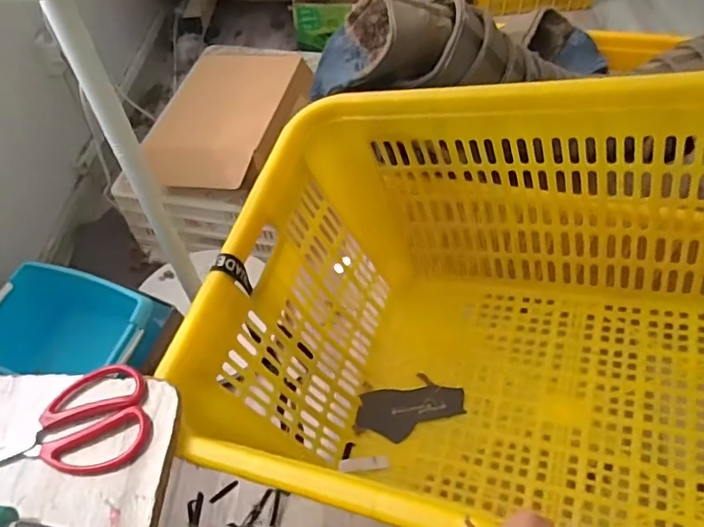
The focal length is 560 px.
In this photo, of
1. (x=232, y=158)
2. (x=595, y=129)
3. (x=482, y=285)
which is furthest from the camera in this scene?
(x=232, y=158)

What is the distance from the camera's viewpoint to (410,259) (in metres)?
1.014

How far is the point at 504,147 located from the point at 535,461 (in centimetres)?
43.9

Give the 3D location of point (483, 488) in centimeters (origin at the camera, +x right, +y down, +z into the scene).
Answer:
(18.6, 31.7, 80.1)

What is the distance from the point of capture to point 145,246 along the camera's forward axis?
143.3 centimetres

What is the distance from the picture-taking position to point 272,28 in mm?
2155

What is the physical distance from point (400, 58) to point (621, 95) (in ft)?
1.049

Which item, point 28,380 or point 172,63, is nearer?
point 28,380

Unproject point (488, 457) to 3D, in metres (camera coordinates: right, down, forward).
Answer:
(0.197, 0.281, 0.822)

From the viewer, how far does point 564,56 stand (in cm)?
118.6

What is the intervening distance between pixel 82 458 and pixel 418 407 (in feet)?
1.689

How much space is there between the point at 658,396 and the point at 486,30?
1.974ft

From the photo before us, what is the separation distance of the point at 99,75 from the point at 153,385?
459 mm

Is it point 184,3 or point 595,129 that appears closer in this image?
point 595,129

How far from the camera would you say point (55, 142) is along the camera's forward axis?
138.9 cm

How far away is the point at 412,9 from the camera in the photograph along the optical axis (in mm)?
825

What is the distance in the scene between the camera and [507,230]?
888 mm

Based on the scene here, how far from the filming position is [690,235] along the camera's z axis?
76.9cm

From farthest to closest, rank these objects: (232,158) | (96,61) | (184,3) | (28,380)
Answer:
(184,3)
(232,158)
(96,61)
(28,380)

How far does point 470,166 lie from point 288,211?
26.6 cm

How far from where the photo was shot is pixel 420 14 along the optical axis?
2.716 ft

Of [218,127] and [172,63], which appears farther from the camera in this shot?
[172,63]

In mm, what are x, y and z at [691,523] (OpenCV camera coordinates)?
(416, 319, 696)
